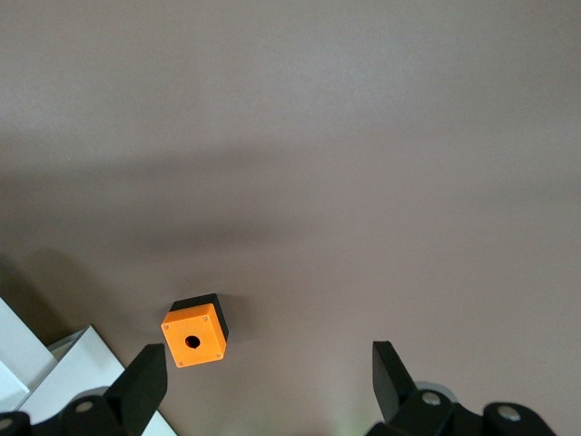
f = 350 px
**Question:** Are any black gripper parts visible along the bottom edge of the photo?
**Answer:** Yes, black gripper parts are visible along the bottom edge.

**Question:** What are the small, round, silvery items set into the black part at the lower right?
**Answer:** They appear to be metal screws or bolts.

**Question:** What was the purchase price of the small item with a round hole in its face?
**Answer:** The photo does not reveal what the item cost.

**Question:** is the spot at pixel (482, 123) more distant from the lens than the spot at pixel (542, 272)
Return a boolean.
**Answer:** false

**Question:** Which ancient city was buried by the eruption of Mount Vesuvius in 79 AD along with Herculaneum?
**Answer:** The ancient city of Pompeii was buried along with Herculaneum.

